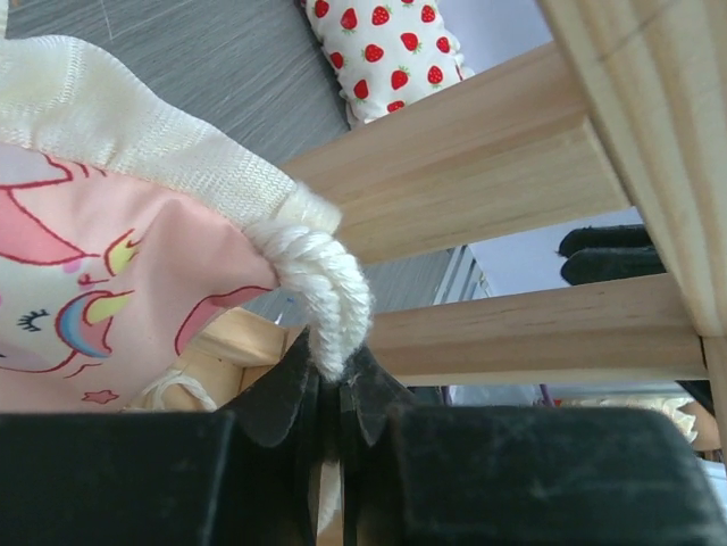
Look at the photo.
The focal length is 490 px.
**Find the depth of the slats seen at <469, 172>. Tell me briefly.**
Somewhere near 77 mm.

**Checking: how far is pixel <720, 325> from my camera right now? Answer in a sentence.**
It's about 109 mm away.

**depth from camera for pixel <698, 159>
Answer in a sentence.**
Pixel <698, 159> sits about 65 mm away.

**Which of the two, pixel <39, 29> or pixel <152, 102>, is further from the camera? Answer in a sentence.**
Pixel <39, 29> is the more distant one.

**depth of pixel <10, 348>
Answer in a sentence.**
I'd say 67 mm.

